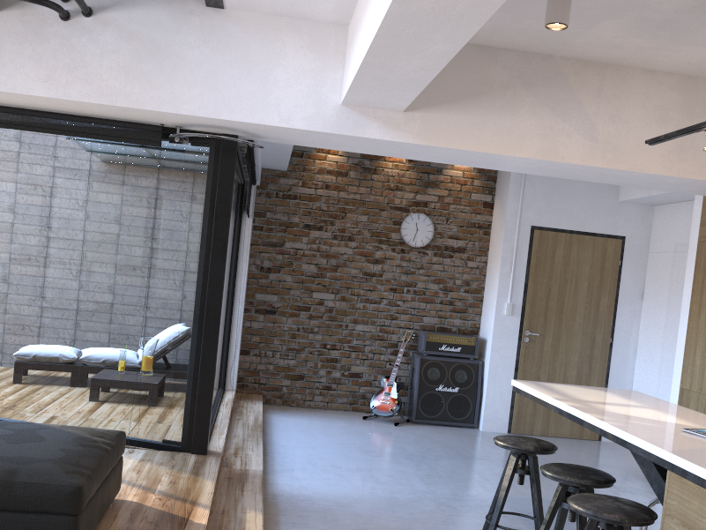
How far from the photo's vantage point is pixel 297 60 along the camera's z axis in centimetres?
453

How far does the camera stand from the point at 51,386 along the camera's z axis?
5196 mm

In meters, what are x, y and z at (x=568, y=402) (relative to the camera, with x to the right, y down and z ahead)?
(1.13, 0.72, 4.07)

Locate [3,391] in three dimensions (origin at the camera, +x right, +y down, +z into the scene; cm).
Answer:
(-236, 86, 526)

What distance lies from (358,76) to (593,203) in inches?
189

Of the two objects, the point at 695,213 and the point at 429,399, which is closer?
the point at 695,213

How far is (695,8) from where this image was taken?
12.3 ft

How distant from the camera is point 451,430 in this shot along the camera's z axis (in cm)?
773

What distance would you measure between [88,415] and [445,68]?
10.4 ft

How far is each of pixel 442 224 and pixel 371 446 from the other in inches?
106

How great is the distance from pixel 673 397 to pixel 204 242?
3.93 meters

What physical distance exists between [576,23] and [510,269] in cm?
403

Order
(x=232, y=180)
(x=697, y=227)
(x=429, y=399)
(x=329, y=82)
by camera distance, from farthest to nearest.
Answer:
(x=429, y=399) > (x=697, y=227) > (x=232, y=180) > (x=329, y=82)

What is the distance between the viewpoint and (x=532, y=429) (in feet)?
26.0

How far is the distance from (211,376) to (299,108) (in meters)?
1.78

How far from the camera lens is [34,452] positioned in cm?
322

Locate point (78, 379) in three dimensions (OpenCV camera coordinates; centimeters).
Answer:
(-183, 76, 516)

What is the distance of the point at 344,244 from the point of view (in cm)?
818

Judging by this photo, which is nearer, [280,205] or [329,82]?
[329,82]

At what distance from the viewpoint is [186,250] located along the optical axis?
16.6 ft

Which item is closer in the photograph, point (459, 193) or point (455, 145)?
point (455, 145)

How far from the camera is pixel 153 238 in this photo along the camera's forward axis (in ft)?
16.7

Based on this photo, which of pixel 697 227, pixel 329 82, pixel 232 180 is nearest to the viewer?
pixel 329 82
